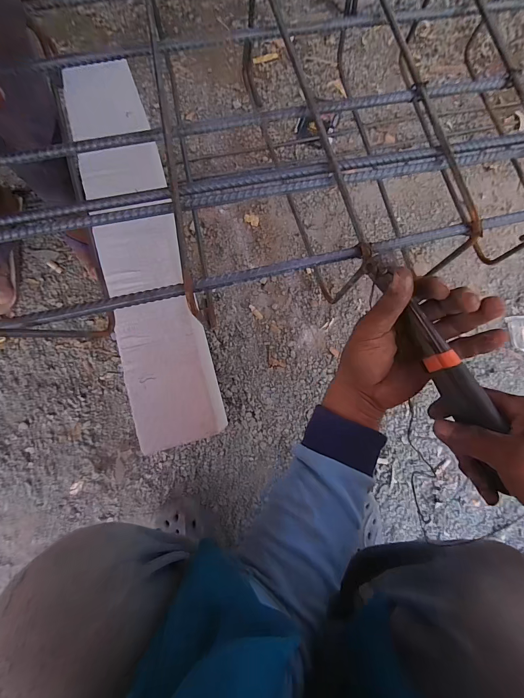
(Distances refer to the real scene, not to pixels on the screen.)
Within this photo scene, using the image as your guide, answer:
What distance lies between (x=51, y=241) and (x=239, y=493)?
60.6 cm

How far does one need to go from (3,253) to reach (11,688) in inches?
25.22

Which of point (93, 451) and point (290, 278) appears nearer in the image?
point (93, 451)

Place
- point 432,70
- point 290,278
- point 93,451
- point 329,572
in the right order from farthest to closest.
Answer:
point 432,70, point 290,278, point 93,451, point 329,572

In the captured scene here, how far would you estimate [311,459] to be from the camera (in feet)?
0.99

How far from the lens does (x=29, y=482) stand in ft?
1.83

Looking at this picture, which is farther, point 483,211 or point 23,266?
point 483,211

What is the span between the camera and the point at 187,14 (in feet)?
2.47

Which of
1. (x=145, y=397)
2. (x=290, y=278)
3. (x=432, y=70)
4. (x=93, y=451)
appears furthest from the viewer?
(x=432, y=70)

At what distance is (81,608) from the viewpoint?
0.20 meters

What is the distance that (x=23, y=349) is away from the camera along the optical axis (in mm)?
595

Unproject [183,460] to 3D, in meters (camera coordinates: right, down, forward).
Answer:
(-0.143, 0.203, 0.586)

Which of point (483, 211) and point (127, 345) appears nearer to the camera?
point (127, 345)

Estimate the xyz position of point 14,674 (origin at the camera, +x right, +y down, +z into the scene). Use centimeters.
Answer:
(-14.1, 18.5, 18.4)

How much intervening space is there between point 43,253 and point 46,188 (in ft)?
0.45

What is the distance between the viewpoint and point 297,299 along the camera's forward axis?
653mm

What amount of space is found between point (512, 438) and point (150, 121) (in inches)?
32.71

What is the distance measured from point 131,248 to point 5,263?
0.34 m

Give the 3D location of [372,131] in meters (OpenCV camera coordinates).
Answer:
(0.254, -0.500, 0.742)

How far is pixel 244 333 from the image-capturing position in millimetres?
636

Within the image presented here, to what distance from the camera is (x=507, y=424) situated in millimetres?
240

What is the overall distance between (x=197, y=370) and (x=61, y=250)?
0.44m

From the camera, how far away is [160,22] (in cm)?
74.5
